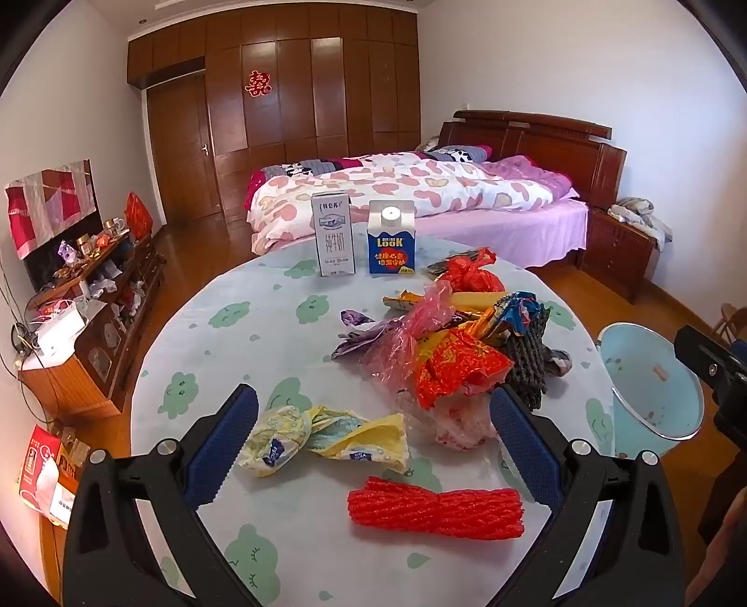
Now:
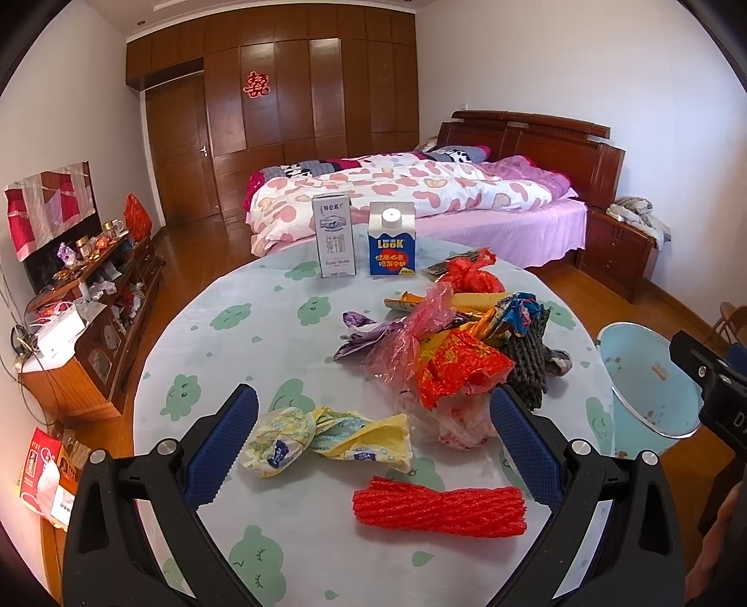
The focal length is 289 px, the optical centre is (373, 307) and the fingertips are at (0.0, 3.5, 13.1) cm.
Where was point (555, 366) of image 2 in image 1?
[555, 367]
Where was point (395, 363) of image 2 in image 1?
[392, 362]
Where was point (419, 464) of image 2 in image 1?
[415, 465]
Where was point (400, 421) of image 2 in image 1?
[397, 421]
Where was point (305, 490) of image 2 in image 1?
[301, 489]
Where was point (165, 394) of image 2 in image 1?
[162, 392]
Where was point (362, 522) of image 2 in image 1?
[358, 523]
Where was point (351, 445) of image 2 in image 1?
[347, 444]
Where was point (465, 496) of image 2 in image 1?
[461, 497]
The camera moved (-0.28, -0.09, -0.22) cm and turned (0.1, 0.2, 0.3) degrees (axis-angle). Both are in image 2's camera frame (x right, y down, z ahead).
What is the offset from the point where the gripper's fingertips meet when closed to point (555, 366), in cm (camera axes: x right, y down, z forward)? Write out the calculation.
Match in image 1: (555, 367)
Lens distortion: too large to triangulate
Depth ~ 22.5 cm
Right of the camera ~ 16.9 cm
Down from the camera ~ 5.5 cm
From the fingertips = (right, down, depth) - fingertips = (16.9, 5.5, 22.5) - (0.0, 3.5, 13.1) = (16.9, 2.0, 9.4) cm
Is that point where the fingertips would close? no
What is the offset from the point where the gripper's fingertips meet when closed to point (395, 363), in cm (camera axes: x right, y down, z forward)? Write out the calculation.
Match in image 1: (392, 362)
Lens distortion: small
Without the rotation = (392, 362) rotated by (-0.1, -0.2, -0.3) degrees = (391, 362)
Disparity in x = 391 - 395 = -4 px, too small to triangulate
Depth ~ 23.5 cm
Right of the camera = (x - centre x) * depth / focal length = (395 - 373) * 23.5 / 289 = 1.8 cm
Down from the camera = (y - centre y) * depth / focal length = (363 - 307) * 23.5 / 289 = 4.6 cm
From the fingertips = (right, down, depth) - fingertips = (1.8, 4.6, 23.5) - (0.0, 3.5, 13.1) = (1.8, 1.1, 10.4) cm
Is that point where the fingertips would close? no
